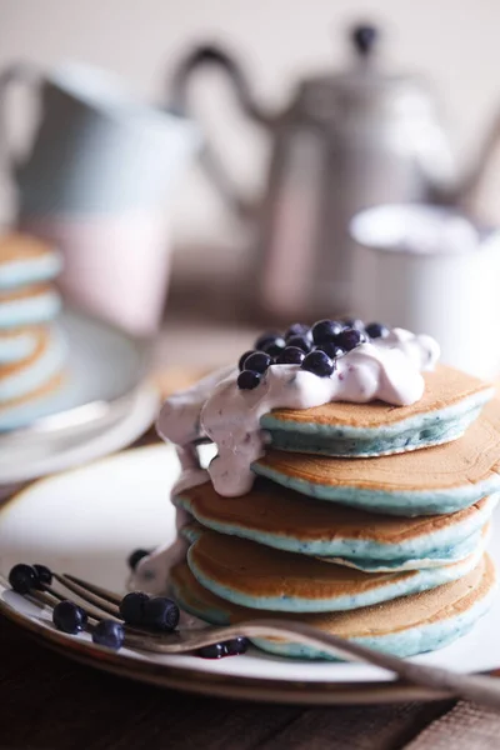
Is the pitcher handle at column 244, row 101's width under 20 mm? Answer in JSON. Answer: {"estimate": false}
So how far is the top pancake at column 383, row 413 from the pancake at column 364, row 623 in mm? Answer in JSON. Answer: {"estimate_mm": 64}
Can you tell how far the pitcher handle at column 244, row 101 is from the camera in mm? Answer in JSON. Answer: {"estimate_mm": 955}
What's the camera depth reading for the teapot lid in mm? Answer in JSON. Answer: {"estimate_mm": 915}
